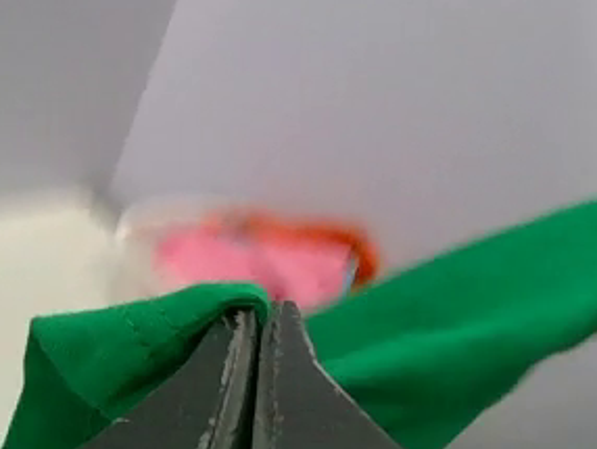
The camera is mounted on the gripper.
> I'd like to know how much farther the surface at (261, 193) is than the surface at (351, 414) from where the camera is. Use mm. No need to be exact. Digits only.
977
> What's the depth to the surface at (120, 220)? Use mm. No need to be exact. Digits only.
1166
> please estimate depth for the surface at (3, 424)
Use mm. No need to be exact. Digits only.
751
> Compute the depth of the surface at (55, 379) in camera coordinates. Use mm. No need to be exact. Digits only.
155
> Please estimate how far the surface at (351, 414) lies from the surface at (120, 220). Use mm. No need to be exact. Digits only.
1107
